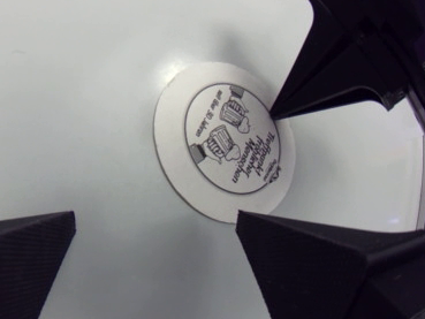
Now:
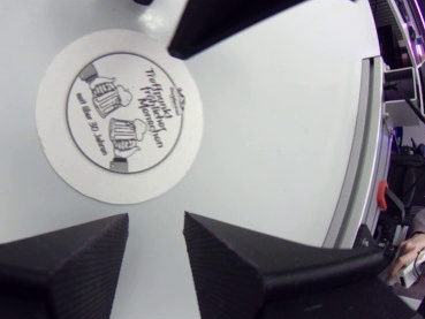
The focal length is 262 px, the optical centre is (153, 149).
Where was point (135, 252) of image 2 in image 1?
hidden
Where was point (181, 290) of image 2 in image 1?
hidden
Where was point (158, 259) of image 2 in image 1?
hidden
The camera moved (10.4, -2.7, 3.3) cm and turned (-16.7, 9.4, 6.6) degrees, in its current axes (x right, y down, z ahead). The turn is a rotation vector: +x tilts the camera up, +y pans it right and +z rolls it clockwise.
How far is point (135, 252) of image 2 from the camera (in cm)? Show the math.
Match in image 1: hidden, so can't triangulate
Depth by eye ≈ 14.9 cm
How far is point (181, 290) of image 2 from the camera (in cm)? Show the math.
Match in image 1: hidden, so can't triangulate
Depth by eye ≈ 16.2 cm
